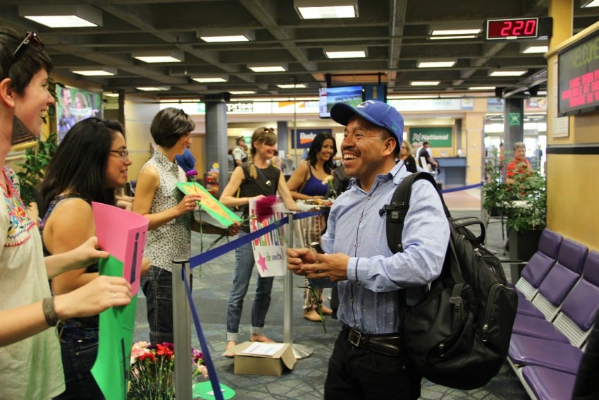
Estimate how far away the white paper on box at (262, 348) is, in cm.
420.7
